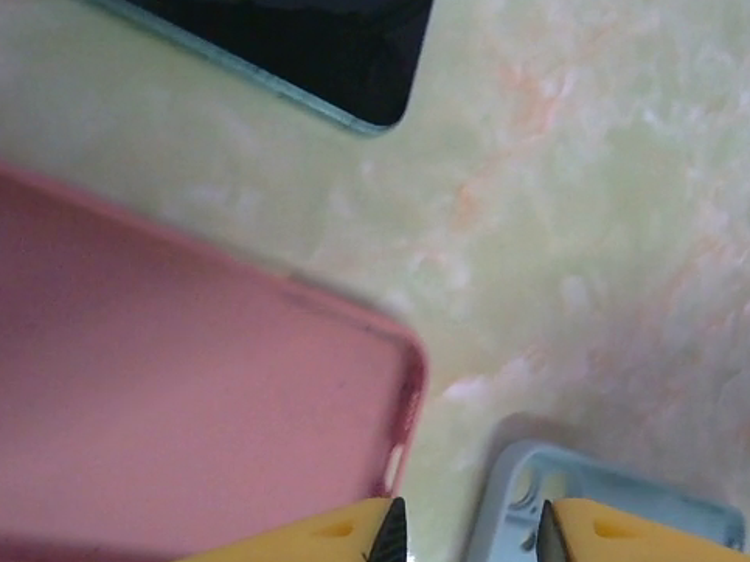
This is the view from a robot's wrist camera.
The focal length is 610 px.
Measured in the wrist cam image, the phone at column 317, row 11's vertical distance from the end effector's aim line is 6.1 cm up.
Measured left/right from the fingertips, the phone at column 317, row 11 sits 4.2 cm to the left.
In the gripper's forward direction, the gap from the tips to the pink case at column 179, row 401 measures 4.0 cm.
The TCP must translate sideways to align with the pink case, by 6.8 cm to the left.
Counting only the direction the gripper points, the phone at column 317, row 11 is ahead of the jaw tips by 10.4 cm.
